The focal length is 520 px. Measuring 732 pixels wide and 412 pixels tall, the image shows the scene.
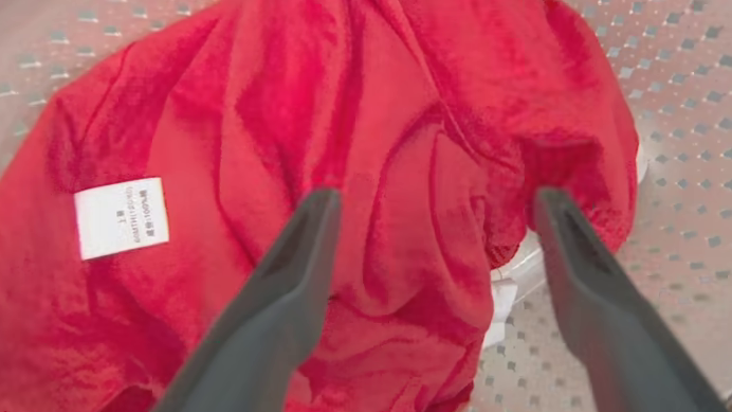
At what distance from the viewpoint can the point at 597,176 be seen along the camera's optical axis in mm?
196

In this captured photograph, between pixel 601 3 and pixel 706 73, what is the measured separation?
0.061 meters

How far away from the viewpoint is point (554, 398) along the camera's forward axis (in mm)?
192

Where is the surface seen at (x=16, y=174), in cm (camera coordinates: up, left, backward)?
(1.2, 12.2, -20.1)

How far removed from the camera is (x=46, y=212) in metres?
0.201

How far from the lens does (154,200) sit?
8.00 inches

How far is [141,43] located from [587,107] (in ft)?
0.581

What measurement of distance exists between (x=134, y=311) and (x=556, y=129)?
0.170 m

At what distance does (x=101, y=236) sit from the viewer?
202mm

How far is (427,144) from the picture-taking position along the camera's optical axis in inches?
7.27

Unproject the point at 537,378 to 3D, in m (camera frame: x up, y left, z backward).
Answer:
(-0.070, -0.070, -0.205)

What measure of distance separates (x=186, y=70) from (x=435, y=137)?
3.89 inches

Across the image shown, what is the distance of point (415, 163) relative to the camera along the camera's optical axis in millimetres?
183

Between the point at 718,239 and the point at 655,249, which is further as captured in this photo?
the point at 655,249

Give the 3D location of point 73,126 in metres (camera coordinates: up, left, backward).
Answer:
(0.030, 0.107, -0.208)

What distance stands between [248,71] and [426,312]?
107mm

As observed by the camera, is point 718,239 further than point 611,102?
No

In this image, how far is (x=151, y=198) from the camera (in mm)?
204

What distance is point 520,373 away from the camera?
8.37 inches
